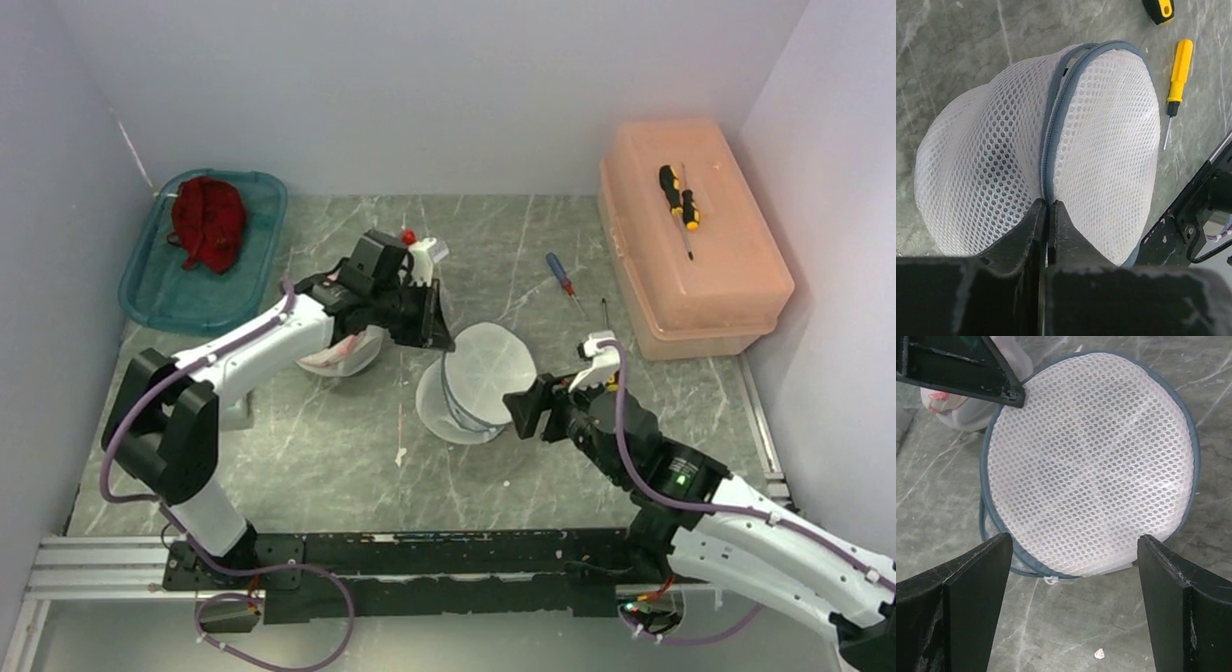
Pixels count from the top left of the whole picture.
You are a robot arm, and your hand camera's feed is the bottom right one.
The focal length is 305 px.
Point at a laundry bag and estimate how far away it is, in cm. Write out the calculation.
Position in the image: (1091, 454)
Opposite edges: (981, 463), (1199, 467)
Size in the image = √((1199 - 981)² + (467 - 463)²) = 218 px
Physical size ≈ 15.9 cm
Distance = focal length × physical size / size in the image = 305 × 15.9 / 218 = 22.2 cm
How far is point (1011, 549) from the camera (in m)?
0.153
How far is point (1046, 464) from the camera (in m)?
0.233
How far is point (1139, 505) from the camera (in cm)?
21.4
